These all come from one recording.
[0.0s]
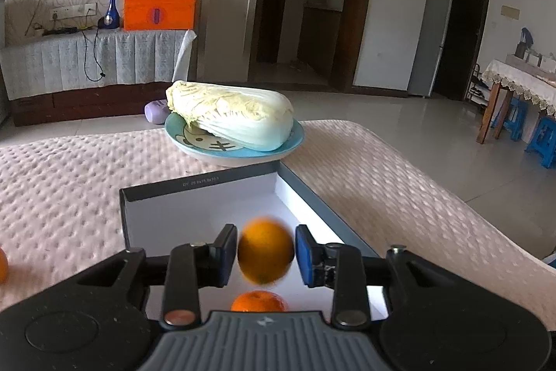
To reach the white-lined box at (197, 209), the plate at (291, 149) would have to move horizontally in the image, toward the left.
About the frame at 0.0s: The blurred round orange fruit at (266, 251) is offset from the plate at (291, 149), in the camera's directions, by 3 centimetres left, 6 centimetres down and 25 centimetres back.
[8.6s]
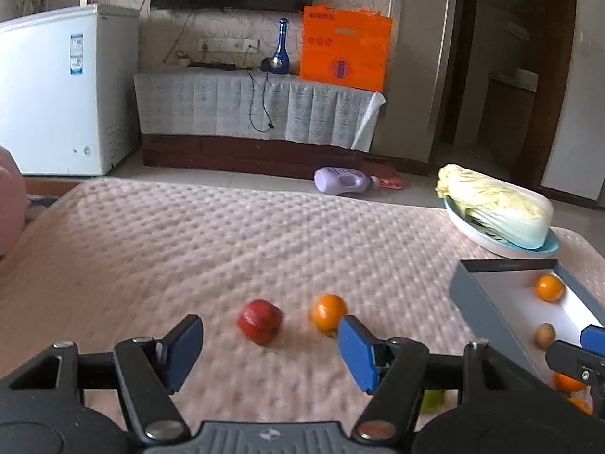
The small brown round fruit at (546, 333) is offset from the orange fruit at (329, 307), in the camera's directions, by 22 centimetres right, 4 centimetres down and 2 centimetres back.
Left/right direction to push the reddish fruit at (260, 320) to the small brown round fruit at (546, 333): right.
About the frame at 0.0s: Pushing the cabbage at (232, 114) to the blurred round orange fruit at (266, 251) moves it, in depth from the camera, closer
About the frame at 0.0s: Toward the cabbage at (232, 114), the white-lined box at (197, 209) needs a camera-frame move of 2 centimetres right, 11 centimetres up and 10 centimetres forward.
